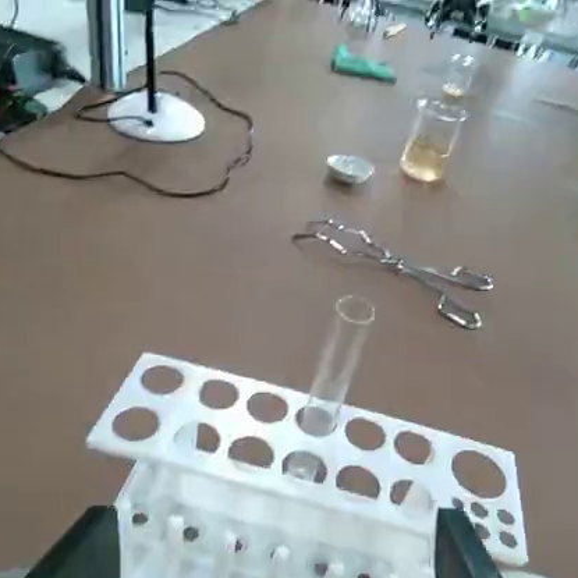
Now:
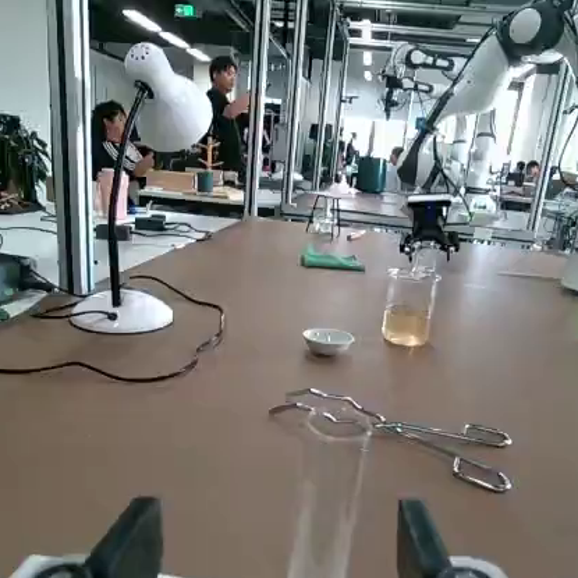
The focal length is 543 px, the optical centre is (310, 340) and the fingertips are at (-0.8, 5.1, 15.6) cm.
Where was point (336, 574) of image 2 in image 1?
[342, 390]
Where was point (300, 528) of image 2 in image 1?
[324, 355]
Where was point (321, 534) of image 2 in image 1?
[337, 361]
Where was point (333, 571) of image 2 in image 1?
[341, 388]
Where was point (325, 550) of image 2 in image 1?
[338, 372]
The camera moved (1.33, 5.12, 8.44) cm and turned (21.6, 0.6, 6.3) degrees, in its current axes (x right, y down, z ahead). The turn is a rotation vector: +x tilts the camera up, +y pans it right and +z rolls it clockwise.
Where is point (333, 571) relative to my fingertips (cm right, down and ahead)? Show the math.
In image 1: (341, 388)
Lens distortion: small, but there's too little parallax to triangulate reliably
Depth by eye ≈ 16.1 cm
Right of the camera = (x - centre x) · depth / focal length = (333 - 310) · 16.1 / 543 = 0.7 cm
Down from the camera = (y - centre y) · depth / focal length = (571 - 340) · 16.1 / 543 = 6.8 cm
From the fingertips = (right, down, depth) - fingertips = (0.7, 6.8, 16.1) - (-0.8, 5.1, 15.6) = (1.5, 1.7, 0.5) cm
Is that point where the fingertips would close? no
